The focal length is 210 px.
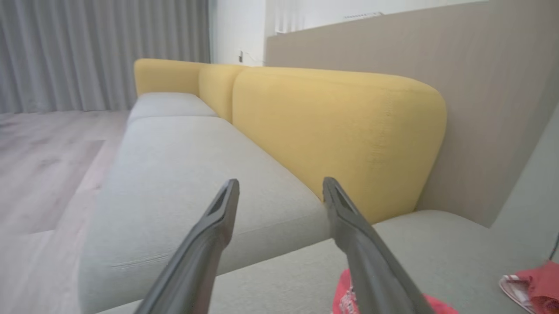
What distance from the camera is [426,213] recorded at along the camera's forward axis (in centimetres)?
56.4

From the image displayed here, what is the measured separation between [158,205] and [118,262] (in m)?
0.136

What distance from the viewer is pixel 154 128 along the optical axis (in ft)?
3.220

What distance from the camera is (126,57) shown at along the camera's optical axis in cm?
266.3

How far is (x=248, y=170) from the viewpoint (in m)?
0.666

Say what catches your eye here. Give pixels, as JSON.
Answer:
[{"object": "red garment", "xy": [341, 298]}]

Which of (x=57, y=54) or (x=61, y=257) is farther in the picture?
(x=57, y=54)

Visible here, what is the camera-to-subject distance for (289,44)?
1.300 meters

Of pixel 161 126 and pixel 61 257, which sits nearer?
pixel 61 257

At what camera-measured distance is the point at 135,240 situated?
39.3cm

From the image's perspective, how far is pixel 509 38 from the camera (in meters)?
0.474

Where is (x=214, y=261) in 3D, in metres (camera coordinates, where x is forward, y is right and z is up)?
(0.071, -0.022, -0.032)

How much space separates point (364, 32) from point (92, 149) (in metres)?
1.943

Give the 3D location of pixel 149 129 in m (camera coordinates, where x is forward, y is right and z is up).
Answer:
(0.969, -0.595, 0.172)

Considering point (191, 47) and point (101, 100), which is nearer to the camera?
point (101, 100)

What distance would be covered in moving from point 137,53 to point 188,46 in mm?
655

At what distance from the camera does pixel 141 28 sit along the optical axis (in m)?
2.623

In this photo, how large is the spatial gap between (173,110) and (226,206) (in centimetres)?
153.5
